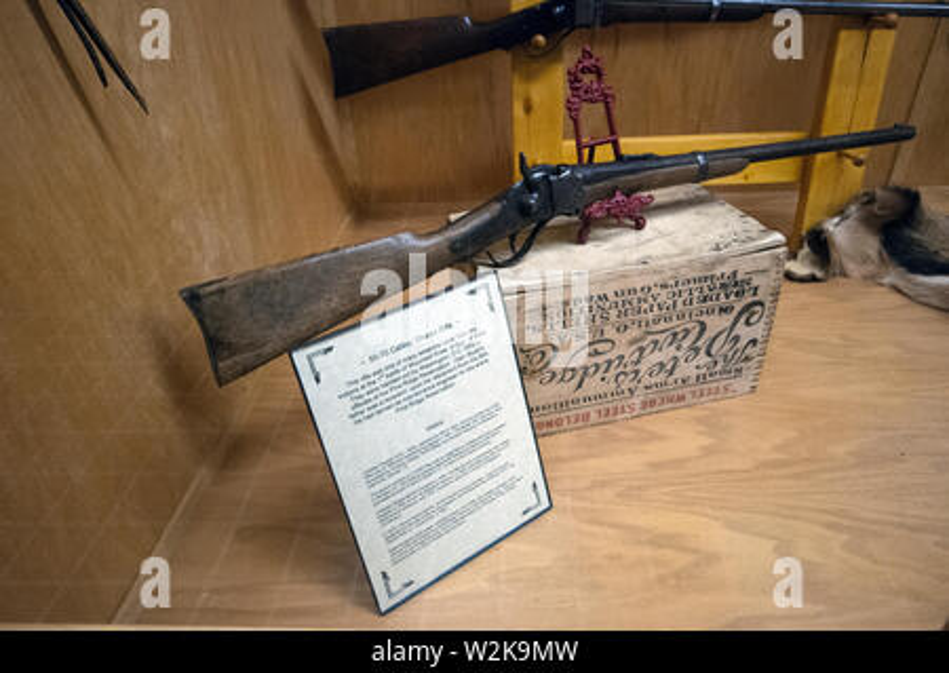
Could you figure out which of the point at 945,435 and the informational placard is farther away? Answer in a sentence.
=> From the camera's viewpoint, the farther of the point at 945,435 and the informational placard is the point at 945,435.
Camera-to-point at 728,370 range? Round it. Answer in a sentence.
=> Looking through the camera, the point at 728,370 is about 1.11 meters away.
how far the informational placard at 427,435 from the point at 76,273
Round it. Answer in a sentence.
=> The segment joining the informational placard at 427,435 and the point at 76,273 has a length of 0.39 meters.
Let me check the distance from the point at 405,467 to the point at 945,435. Round it. Answer in a sentence.
=> The segment joining the point at 405,467 and the point at 945,435 has a length of 0.74 meters.
Is the point at 405,467 out past 1 meter from the camera? Write 1 for yes and 0 for no.
=> 0
Looking at this photo, what's the depth of the point at 76,273? Round it. Answer in a sentence.
=> Looking through the camera, the point at 76,273 is about 0.78 meters away.
